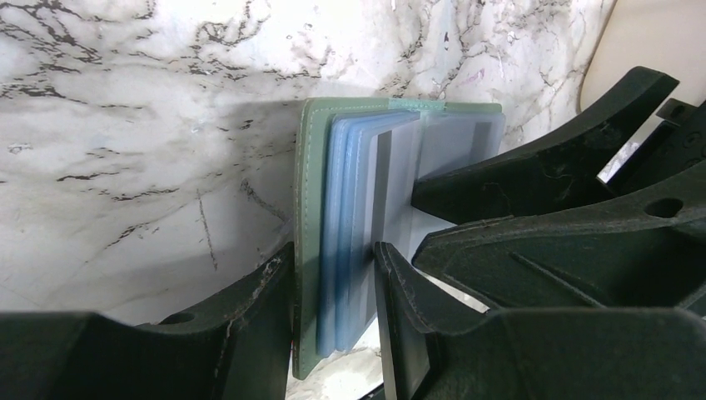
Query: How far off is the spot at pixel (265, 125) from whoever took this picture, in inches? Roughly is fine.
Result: Approximately 5 in
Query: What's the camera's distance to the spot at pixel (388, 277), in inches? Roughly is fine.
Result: Approximately 4 in
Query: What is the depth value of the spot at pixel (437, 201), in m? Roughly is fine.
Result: Approximately 0.18 m
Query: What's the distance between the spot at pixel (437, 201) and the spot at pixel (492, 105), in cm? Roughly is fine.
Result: Approximately 8 cm
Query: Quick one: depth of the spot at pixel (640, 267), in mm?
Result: Approximately 120 mm
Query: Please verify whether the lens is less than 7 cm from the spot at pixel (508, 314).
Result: Yep
